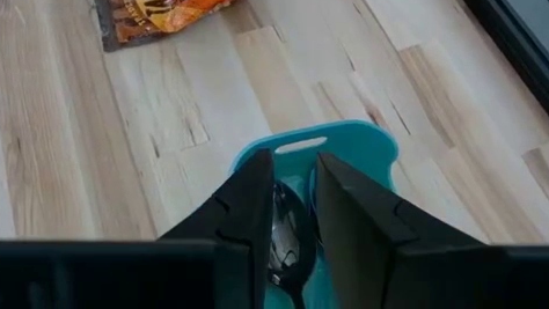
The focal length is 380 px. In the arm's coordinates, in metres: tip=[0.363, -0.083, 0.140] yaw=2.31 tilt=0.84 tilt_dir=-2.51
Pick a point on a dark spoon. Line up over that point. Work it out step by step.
Dark spoon: pixel (292, 257)
Spot straight below the gripper: (248, 237)
Gap right in the picture ≈ 0.025 m
Gap up in the picture ≈ -0.013 m
Picture right, in the arm's axes = (cos(yaw), sin(yaw)) = (cos(2.31), sin(2.31)) = (-0.674, 0.739)
Picture up, in the arm's axes = (-sin(yaw), cos(yaw)) = (-0.739, -0.674)
Move = gap right · picture right + gap up · picture up = 0.025 · (-0.674, 0.739) + (-0.013) · (-0.739, -0.674) = (-0.007, 0.027) m
Target = tip + move = (0.363, -0.083) + (-0.007, 0.027) = (0.356, -0.056) m
Length of the move = √((-0.007)² + 0.027²) = 0.028 m
Lined up before the move (within 0.02 m)? 0.028 ≥ 0.02, so no
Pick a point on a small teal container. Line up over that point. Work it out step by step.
Small teal container: pixel (354, 140)
Spot straight below the gripper: (248, 237)
Gap right in the picture ≈ 0.060 m
Gap up in the picture ≈ 0.051 m
Picture right, in the arm's axes = (cos(yaw), sin(yaw)) = (cos(2.31), sin(2.31)) = (-0.674, 0.739)
Picture up, in the arm's axes = (-sin(yaw), cos(yaw)) = (-0.739, -0.674)
Move = gap right · picture right + gap up · picture up = 0.060 · (-0.674, 0.739) + 0.051 · (-0.739, -0.674) = (-0.078, 0.010) m
Target = tip + move = (0.363, -0.083) + (-0.078, 0.010) = (0.285, -0.073) m
Length of the move = √((-0.078)² + 0.010²) = 0.079 m
Lined up before the move (within 0.02 m)? 0.079 ≥ 0.02, so no
